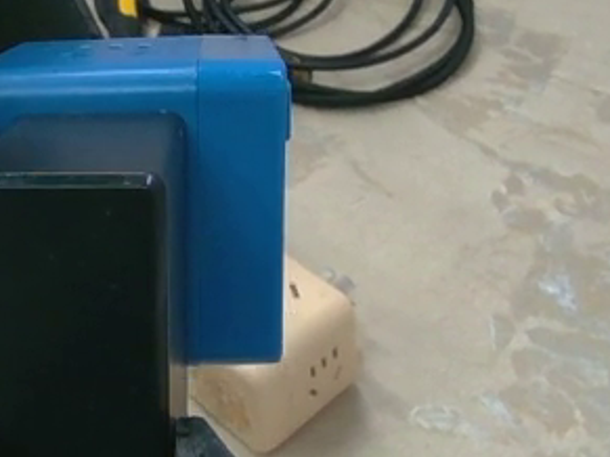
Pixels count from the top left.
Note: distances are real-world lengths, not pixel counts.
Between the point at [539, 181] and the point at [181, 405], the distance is 0.377 m.
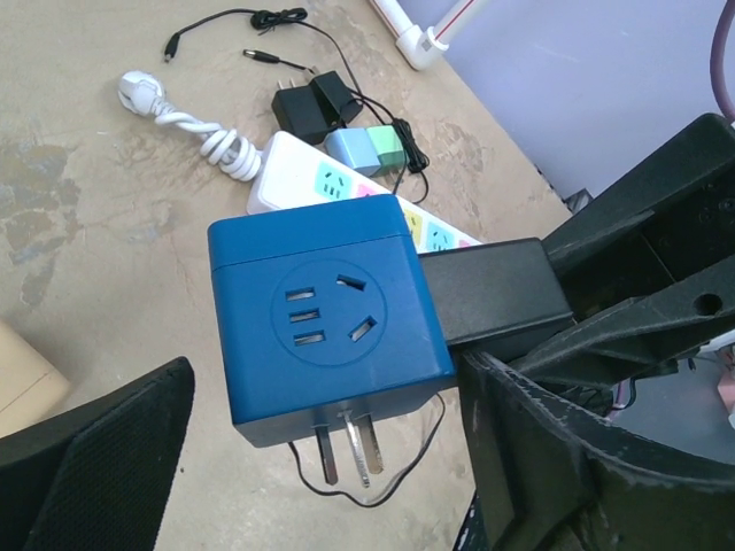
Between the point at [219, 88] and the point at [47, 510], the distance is 0.423 m.
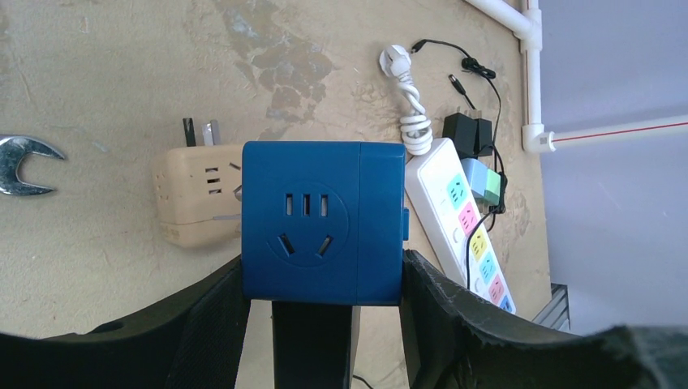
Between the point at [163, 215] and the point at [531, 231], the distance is 0.616 m.
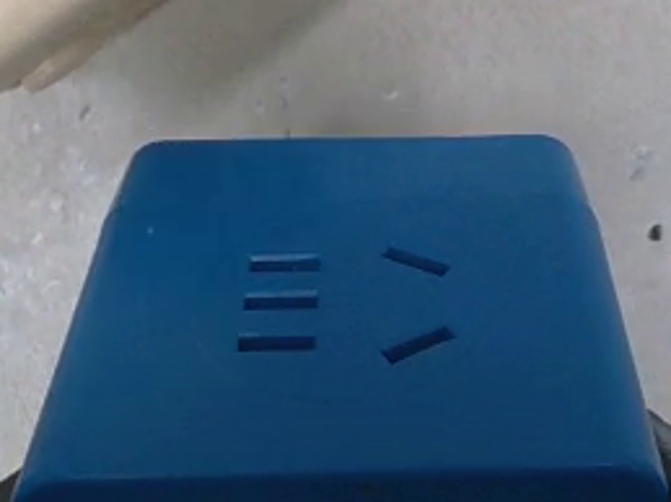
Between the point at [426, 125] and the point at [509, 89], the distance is 0.015 m.
